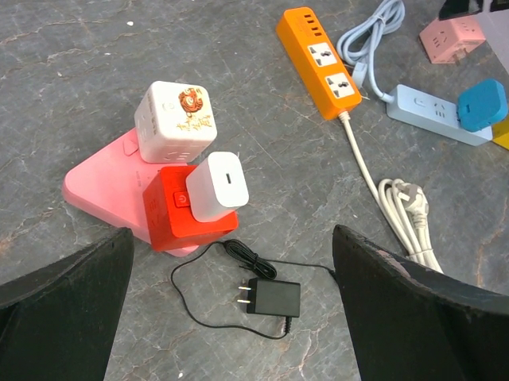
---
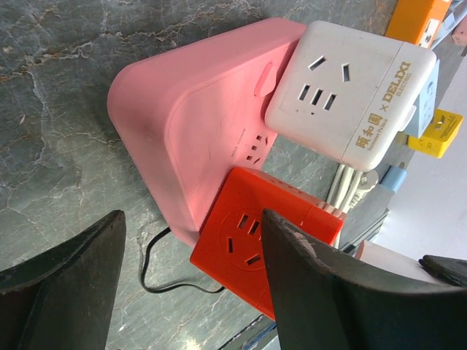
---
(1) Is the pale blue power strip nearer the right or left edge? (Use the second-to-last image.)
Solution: right
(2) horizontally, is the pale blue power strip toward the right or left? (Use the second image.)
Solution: right
